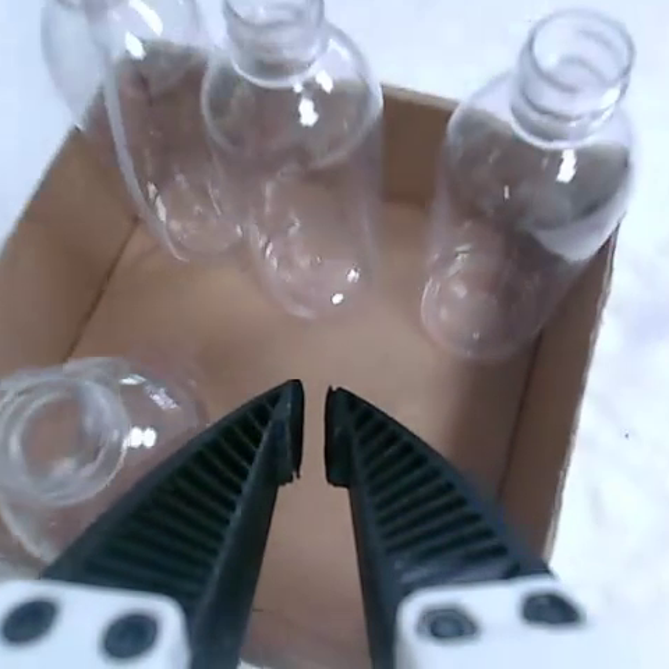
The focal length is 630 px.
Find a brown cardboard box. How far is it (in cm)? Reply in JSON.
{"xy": [81, 285], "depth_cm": 21.2}
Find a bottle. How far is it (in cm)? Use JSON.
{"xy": [533, 181], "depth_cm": 12.8}
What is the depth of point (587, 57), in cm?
25.7
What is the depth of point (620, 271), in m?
0.22
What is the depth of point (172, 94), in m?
0.15
